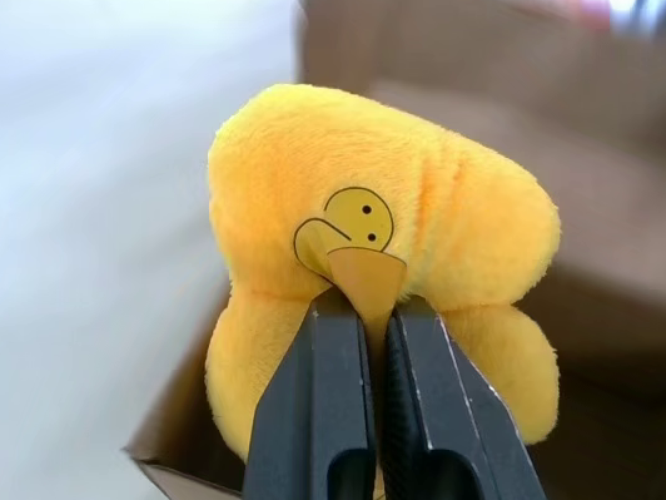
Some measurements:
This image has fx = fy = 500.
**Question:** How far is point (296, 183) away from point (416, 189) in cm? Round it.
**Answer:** About 2 cm, straight-line.

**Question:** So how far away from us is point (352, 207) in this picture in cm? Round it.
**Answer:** 9 cm.

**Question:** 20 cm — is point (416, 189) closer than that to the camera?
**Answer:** yep

